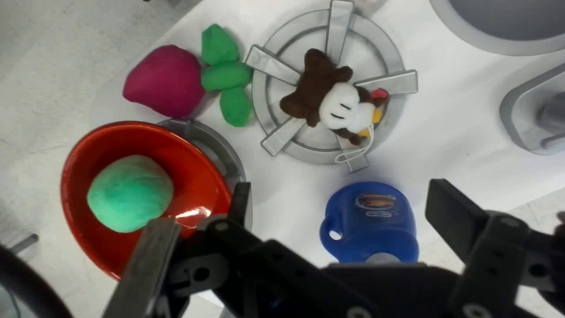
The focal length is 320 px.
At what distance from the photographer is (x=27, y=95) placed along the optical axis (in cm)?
87.1

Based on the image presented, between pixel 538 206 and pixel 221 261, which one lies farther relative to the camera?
pixel 538 206

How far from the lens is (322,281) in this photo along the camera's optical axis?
0.271 ft

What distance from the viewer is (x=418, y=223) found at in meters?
0.305

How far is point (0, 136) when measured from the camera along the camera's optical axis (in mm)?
933

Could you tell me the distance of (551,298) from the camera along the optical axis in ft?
0.370

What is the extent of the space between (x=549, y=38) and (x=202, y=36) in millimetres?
267

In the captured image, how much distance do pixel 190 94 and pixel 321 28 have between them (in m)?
0.124

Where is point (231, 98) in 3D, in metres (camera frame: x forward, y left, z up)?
(0.287, 0.046, 0.055)

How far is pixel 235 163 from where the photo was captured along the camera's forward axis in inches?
12.26

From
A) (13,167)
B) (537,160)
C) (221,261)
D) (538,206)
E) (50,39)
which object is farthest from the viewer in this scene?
(13,167)

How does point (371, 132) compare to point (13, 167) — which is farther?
point (13, 167)

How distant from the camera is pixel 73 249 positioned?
1.015 meters

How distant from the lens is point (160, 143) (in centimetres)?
28.6

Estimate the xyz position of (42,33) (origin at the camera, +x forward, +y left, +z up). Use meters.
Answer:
(0.806, 0.602, 0.315)

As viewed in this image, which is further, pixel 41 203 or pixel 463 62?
pixel 41 203

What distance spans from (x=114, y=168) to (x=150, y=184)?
0.033 m

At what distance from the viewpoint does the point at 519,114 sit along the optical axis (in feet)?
0.813

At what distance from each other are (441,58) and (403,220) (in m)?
0.133

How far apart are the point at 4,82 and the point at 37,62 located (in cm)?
13.3

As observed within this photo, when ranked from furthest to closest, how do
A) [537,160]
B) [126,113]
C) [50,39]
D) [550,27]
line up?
[50,39] > [126,113] > [537,160] > [550,27]

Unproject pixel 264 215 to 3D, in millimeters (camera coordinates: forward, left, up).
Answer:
(334, 21, -57)

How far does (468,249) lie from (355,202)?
0.142m
